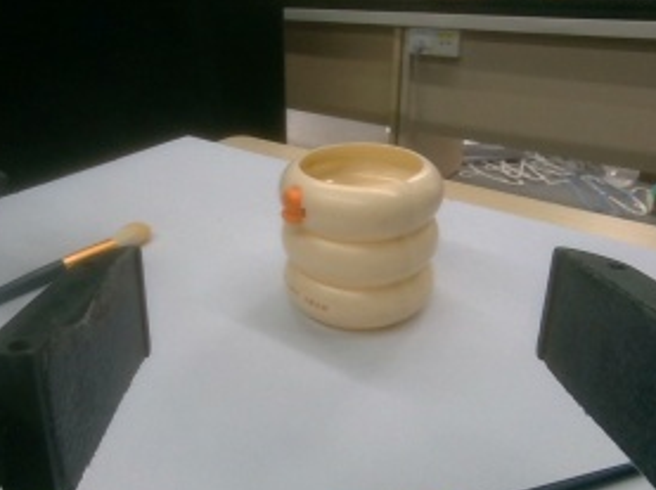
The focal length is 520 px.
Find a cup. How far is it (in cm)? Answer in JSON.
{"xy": [363, 237], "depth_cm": 29.9}
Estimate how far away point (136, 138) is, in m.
0.68
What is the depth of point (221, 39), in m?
1.20
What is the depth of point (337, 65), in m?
1.92
